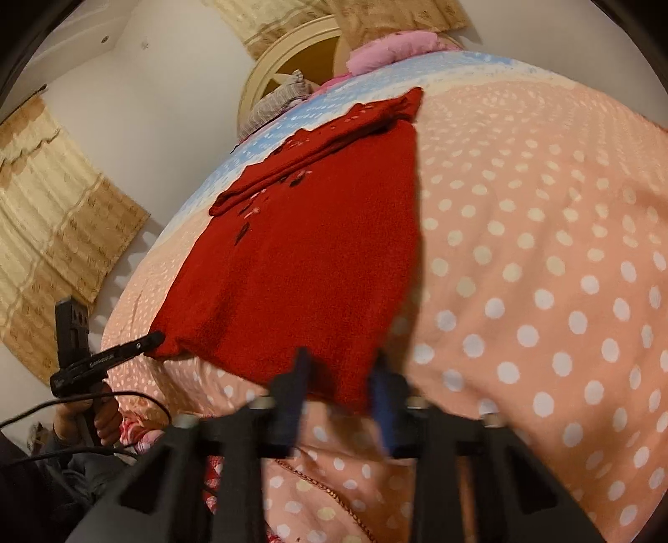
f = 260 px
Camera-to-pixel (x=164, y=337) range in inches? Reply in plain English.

The depth is 9.7 inches.

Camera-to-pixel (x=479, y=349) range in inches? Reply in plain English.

Depth: 3.4 inches.

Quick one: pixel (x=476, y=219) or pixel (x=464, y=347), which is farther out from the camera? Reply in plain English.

That's pixel (x=476, y=219).

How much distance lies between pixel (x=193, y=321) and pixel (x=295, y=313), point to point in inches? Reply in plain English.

About 4.3 inches, straight-line.

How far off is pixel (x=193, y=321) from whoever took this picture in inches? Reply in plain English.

Estimated at 7.6 inches.

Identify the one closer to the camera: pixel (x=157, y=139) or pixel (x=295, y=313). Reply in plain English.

Pixel (x=295, y=313) is the nearer one.

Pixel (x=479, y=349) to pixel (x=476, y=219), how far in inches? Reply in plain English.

Straight line: 2.7 inches.

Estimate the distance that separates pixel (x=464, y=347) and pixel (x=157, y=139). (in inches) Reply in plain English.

About 95.6 inches, straight-line.

